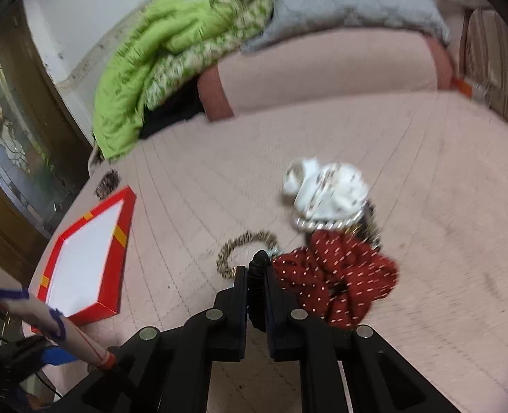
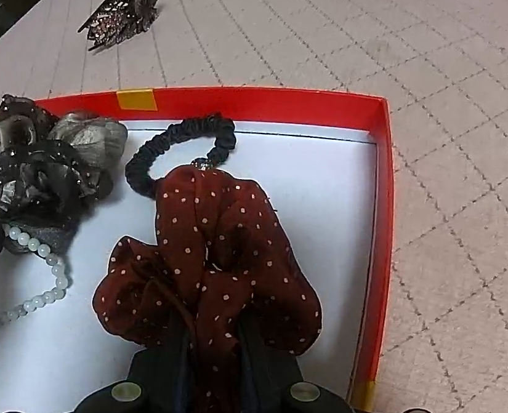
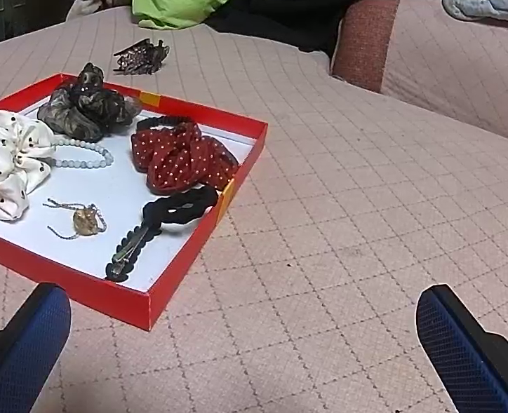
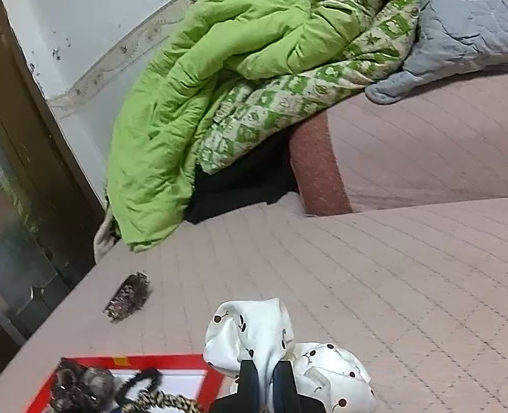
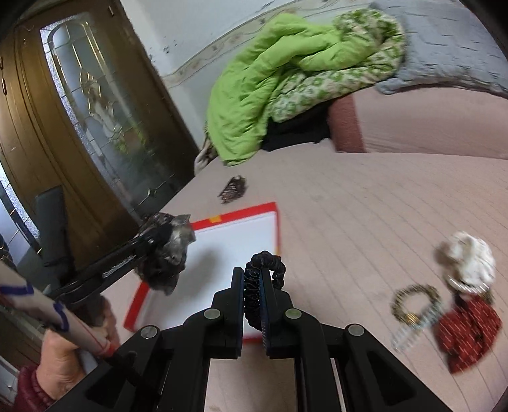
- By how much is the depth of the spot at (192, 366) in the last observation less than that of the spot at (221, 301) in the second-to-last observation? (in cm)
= 37.9
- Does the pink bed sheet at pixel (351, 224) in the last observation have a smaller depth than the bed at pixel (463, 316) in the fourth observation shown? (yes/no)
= no
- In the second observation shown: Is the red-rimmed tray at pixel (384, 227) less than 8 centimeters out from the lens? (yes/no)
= no
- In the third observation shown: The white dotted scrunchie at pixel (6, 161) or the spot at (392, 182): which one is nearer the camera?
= white dotted scrunchie at pixel (6, 161)
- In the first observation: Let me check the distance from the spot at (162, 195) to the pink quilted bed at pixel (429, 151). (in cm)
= 44.8
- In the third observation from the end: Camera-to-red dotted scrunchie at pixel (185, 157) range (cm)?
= 34.5
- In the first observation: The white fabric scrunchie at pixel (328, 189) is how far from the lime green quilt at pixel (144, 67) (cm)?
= 74.8
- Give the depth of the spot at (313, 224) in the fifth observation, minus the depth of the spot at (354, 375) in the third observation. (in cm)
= 11.5
